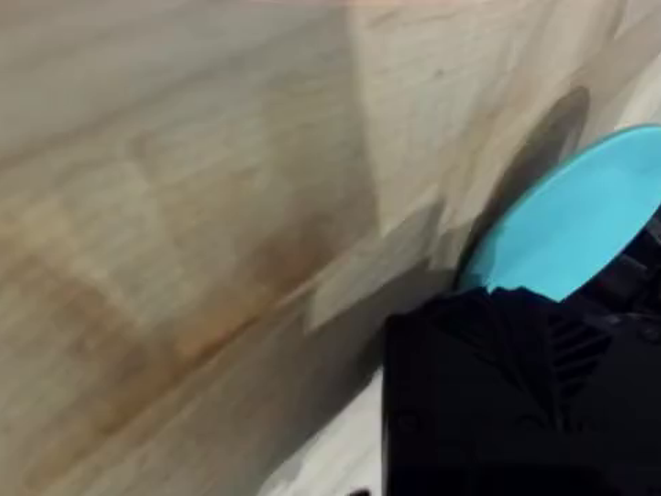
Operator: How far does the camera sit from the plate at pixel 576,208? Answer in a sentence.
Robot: The camera sees the plate at pixel 576,208 at a depth of 0.192 m.
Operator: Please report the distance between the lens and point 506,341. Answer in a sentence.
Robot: The distance between the lens and point 506,341 is 0.151 m.
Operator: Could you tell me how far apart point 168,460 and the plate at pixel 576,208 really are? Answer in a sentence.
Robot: A string stretched from point 168,460 to the plate at pixel 576,208 would measure 0.169 m.
